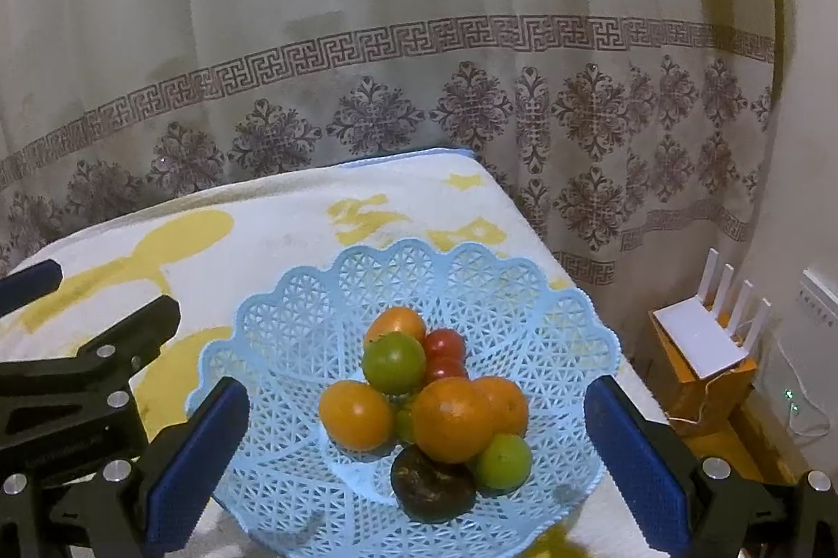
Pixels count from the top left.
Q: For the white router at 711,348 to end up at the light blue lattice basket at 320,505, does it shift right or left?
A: Left
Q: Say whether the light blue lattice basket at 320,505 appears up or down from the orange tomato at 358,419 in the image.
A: Down
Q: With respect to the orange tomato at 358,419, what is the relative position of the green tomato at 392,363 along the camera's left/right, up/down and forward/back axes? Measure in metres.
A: 0.016 m right; 0.025 m up; 0.015 m forward
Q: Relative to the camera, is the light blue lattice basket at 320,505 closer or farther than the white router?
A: Closer
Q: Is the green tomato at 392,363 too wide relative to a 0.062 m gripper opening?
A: Nope
